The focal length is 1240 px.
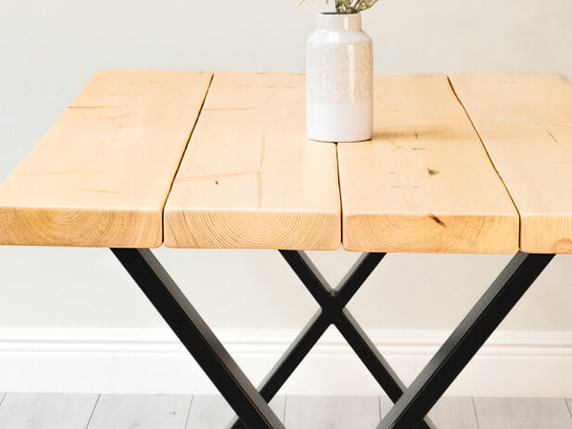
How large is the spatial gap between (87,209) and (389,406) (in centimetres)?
157

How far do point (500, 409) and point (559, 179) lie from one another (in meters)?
1.34

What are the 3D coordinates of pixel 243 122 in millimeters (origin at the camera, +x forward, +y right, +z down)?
(1886, -63, -138)

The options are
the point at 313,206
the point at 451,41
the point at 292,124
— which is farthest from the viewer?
the point at 451,41

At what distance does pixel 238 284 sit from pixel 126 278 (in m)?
0.25

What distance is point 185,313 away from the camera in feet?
5.09

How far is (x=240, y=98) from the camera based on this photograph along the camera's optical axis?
6.73 feet

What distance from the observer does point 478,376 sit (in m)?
2.86

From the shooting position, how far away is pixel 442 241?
55.8 inches

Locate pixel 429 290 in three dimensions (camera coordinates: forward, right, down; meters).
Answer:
(2.84, 0.33, 0.18)

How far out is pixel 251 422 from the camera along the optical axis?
5.12 feet

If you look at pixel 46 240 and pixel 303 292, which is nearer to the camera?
pixel 46 240

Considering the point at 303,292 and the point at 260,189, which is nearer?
the point at 260,189

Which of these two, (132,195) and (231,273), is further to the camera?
(231,273)

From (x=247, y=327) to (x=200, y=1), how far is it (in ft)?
2.44

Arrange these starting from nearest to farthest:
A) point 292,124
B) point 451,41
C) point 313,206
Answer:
point 313,206 → point 292,124 → point 451,41

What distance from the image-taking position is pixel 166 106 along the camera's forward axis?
1983 millimetres

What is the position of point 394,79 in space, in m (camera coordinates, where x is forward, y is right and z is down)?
(2.22, 0.19, -0.24)

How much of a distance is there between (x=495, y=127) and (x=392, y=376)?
591 millimetres

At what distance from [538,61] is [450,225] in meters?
1.40

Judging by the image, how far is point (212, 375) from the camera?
1.56 m

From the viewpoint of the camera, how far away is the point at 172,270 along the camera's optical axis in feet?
9.38

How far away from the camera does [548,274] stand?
9.15 ft
